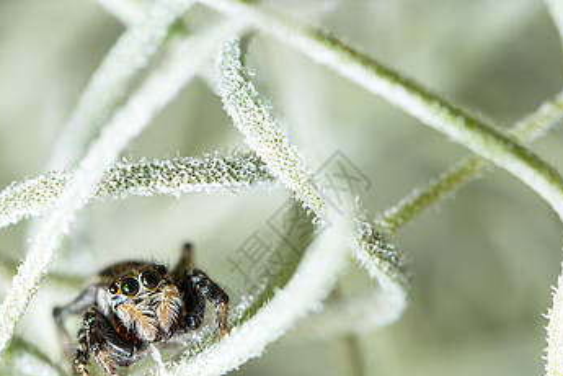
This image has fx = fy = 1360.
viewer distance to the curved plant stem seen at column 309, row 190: 0.04 m
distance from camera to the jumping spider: 0.05 m
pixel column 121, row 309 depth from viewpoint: 0.05 m
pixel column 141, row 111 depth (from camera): 0.04 m
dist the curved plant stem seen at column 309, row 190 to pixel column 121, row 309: 0.01 m
